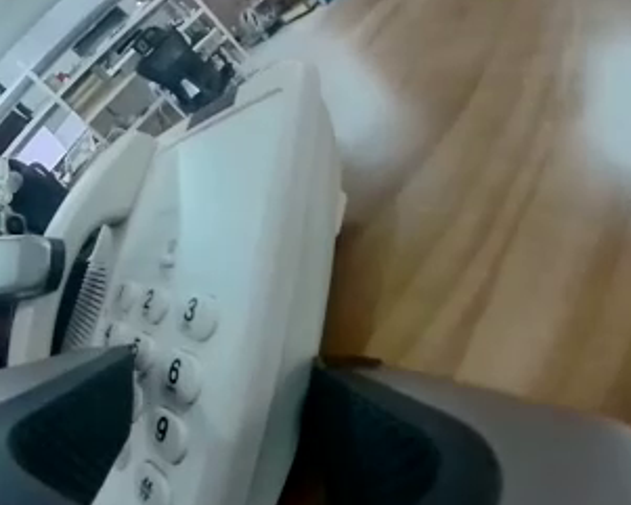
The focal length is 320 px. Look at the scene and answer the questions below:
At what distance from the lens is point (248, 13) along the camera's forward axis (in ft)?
12.816

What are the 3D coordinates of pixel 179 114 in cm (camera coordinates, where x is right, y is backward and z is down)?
(-141.6, -294.5, -148.5)

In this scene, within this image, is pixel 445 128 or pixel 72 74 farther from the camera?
pixel 72 74

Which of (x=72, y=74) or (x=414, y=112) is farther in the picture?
(x=72, y=74)

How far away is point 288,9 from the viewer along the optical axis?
151.48 inches

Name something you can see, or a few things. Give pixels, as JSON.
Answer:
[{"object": "thin keypad", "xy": [170, 388]}]

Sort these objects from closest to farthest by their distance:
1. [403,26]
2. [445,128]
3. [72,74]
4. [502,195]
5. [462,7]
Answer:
[502,195] → [445,128] → [462,7] → [403,26] → [72,74]

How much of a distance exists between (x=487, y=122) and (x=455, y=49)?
8.3 centimetres

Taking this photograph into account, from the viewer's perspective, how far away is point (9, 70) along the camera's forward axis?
2.888 metres

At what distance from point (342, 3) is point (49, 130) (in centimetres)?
291.8

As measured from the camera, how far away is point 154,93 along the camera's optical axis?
2.928 meters

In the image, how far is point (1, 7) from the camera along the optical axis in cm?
157.5

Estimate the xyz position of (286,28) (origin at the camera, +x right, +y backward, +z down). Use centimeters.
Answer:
(-25.1, -377.5, -311.0)

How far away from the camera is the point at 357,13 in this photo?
341 mm

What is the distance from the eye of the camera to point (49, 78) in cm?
206.9

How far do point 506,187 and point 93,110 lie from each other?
3451 mm

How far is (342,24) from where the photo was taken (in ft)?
1.148

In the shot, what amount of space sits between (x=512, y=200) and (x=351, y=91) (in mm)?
172
